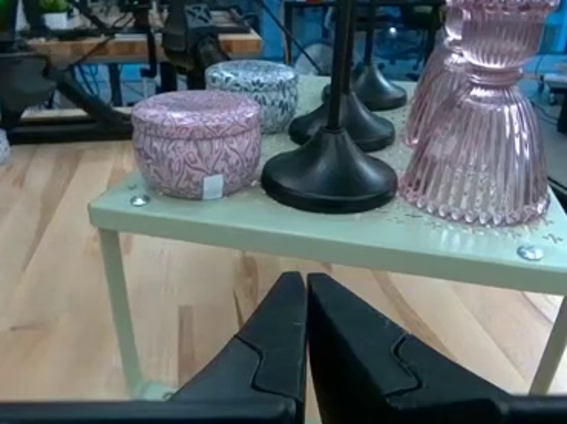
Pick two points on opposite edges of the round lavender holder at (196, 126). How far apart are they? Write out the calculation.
Real span ≈ 5.8 cm
Edges: (134, 145), (259, 145)
Span in pixels = 259 − 134 = 125 px
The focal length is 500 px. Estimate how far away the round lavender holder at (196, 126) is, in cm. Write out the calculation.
Depth = focal length × real span / span in pixels = 500 × 5.8 / 125 = 23.2 cm
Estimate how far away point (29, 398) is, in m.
0.304
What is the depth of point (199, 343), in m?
0.350
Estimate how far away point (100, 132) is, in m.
0.730
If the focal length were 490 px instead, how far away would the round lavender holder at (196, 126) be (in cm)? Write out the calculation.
Depth = focal length × real span / span in pixels = 490 × 5.8 / 125 = 22.7 cm
